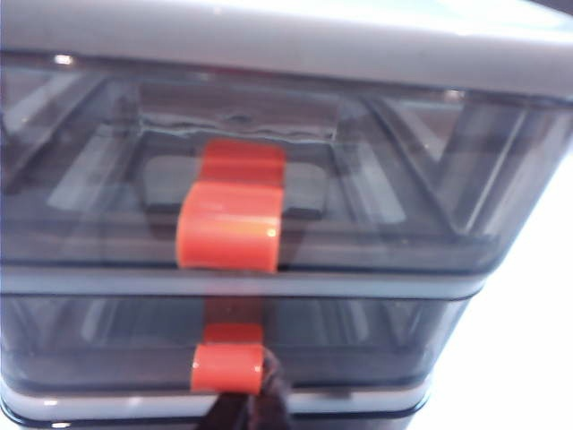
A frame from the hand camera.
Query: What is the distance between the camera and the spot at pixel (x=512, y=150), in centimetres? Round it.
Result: 10 centimetres
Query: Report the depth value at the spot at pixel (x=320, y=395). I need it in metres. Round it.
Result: 0.13 metres
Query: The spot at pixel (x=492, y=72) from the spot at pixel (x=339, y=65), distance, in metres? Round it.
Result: 0.03 metres
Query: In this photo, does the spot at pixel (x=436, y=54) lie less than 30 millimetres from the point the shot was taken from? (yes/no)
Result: No
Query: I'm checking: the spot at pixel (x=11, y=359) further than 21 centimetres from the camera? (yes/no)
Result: No
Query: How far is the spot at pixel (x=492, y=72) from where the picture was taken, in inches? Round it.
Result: 3 inches
